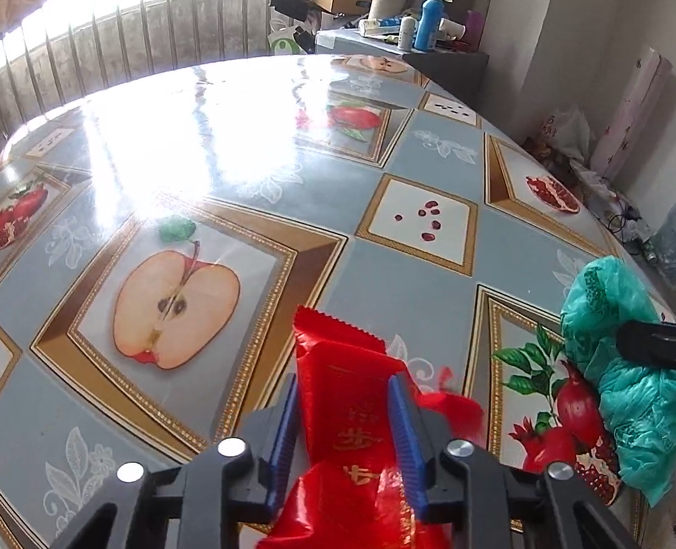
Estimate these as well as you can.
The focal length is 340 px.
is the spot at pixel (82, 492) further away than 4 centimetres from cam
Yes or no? Yes
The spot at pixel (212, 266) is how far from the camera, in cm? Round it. 17 centimetres
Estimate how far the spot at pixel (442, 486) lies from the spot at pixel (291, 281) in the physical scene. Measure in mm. 120 millimetres
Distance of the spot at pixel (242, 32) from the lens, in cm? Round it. 165 centimetres
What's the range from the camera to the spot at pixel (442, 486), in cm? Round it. 6 centimetres
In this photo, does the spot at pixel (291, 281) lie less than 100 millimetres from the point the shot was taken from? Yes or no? No
